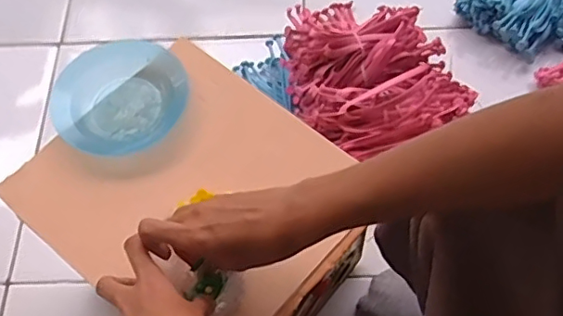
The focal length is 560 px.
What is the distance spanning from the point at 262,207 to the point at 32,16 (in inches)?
35.97

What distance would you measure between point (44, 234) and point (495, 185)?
0.383 m

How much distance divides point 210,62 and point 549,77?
0.492 meters

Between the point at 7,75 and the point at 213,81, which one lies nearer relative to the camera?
the point at 213,81

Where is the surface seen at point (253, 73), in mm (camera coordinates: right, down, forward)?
(-41, -126, 843)

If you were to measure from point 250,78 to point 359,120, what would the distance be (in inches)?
7.95

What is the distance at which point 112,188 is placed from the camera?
51.2 cm

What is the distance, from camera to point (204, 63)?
1.866 ft

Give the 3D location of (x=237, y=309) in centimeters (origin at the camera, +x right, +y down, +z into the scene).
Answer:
(-3.5, 12.4, 45.0)

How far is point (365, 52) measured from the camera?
77.4 centimetres

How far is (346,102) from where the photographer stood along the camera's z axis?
28.16 inches

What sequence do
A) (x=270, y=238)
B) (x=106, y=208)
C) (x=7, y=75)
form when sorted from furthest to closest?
(x=7, y=75)
(x=106, y=208)
(x=270, y=238)

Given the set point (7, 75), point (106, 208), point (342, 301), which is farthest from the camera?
point (7, 75)

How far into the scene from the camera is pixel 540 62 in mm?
867

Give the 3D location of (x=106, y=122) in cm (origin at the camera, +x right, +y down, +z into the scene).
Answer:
(-17.0, -3.4, 54.5)

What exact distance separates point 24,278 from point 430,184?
605mm

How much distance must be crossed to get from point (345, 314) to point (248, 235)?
335mm

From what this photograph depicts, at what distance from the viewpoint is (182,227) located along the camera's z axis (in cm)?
40.2

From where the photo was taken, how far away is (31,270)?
0.737 meters

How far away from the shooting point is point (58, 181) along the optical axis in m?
0.513

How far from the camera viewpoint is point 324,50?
73.7 cm

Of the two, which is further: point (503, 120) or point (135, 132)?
point (135, 132)

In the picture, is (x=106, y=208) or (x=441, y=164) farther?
(x=106, y=208)
